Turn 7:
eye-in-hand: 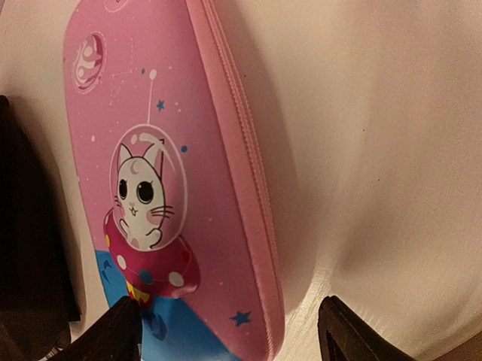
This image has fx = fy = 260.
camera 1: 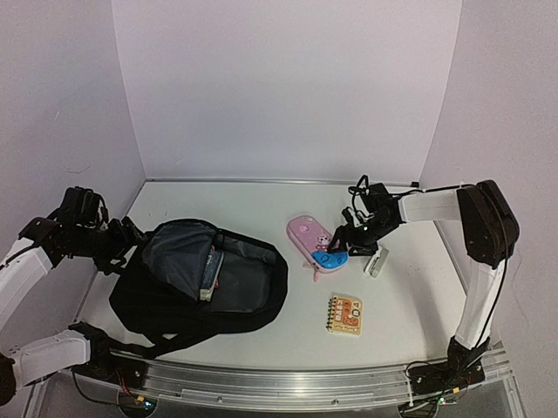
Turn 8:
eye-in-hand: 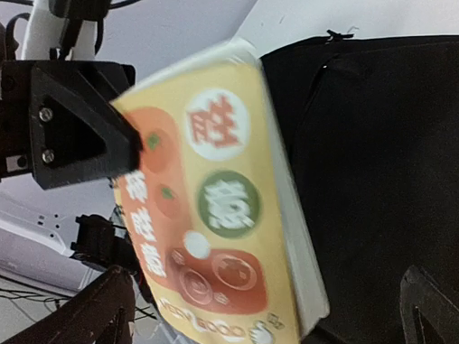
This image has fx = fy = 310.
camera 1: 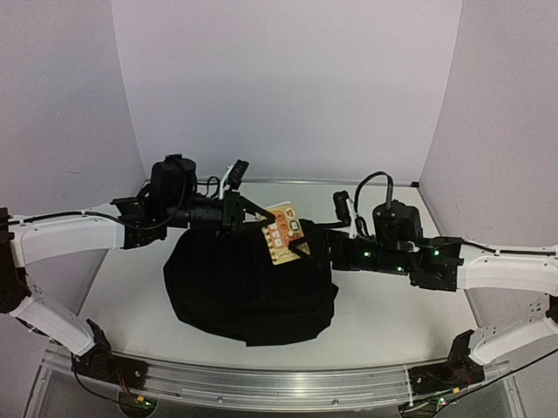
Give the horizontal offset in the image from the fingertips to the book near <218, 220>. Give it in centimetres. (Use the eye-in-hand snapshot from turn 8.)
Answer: Left 1.9 cm.
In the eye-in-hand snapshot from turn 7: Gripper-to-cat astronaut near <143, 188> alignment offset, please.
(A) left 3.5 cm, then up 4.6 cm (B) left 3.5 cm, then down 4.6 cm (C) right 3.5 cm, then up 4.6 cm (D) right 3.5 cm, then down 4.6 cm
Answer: A
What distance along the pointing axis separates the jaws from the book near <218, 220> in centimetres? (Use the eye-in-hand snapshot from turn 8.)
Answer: 0.6 cm.
